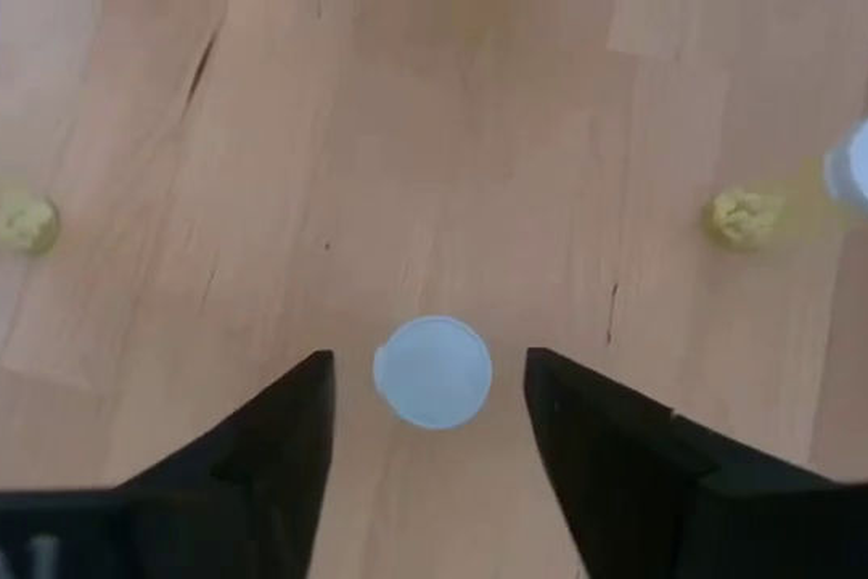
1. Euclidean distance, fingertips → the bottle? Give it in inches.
0.3 inches
